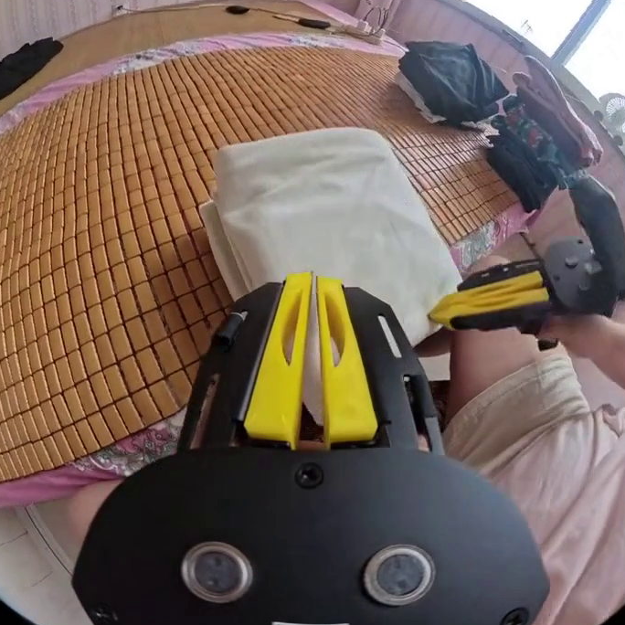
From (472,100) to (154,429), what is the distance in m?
1.05

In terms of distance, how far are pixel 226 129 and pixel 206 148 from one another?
72 mm

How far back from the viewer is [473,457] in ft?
0.82

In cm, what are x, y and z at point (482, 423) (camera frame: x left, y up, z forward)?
(-21.0, -14.7, 26.9)

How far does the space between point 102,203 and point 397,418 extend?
47.7cm

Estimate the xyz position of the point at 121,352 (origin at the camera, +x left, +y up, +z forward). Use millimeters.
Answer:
(236, -57, 269)

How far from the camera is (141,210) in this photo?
32.1cm

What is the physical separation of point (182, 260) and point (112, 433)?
242 mm

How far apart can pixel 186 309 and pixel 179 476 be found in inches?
11.38

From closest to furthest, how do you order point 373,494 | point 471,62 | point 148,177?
point 373,494, point 148,177, point 471,62

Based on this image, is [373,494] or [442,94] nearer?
[373,494]

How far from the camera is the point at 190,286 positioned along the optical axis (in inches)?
12.39

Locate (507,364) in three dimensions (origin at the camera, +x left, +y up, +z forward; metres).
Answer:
(-0.267, -0.081, 0.295)

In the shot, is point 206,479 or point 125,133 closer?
point 206,479

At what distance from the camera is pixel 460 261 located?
1.505 ft

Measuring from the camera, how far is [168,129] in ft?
1.24

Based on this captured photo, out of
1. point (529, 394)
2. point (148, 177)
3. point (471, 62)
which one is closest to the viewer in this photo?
point (529, 394)

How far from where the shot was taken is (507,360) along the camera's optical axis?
0.30m

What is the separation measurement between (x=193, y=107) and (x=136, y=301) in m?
0.44

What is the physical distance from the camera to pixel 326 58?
1.932 feet

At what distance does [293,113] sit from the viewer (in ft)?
1.52

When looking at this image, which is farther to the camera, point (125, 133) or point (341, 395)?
point (125, 133)

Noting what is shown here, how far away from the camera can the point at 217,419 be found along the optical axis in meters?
0.07
